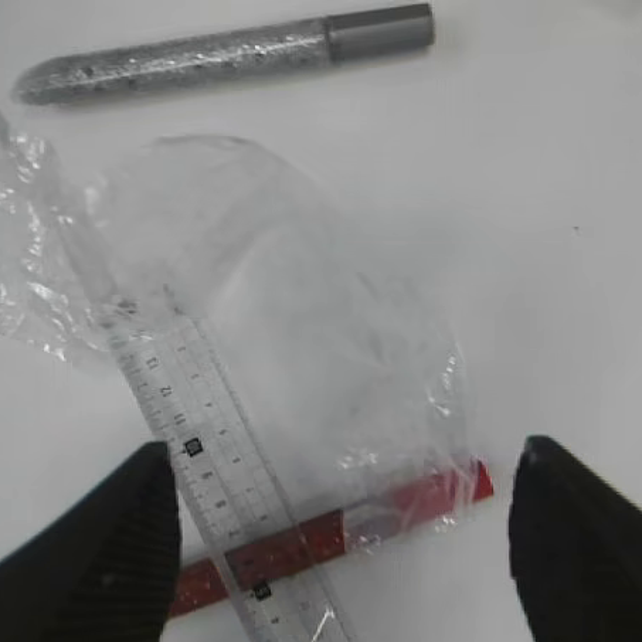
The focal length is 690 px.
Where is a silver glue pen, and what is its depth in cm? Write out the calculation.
Position in the image: (216, 58)
Endpoints: (11, 91), (434, 26)
Size in pixels = √((434 − 11)² + (91 − 26)²) = 428 px
Real size ≈ 13.7 cm
Distance from the camera = focal length × real size ÷ size in pixels = 690 × 13.7 ÷ 428 = 22.1 cm
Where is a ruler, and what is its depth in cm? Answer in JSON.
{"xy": [196, 425], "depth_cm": 23.0}
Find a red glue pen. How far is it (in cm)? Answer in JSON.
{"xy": [424, 499], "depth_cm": 23.5}
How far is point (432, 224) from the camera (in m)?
0.23
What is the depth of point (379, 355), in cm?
23.3
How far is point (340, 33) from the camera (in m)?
0.22
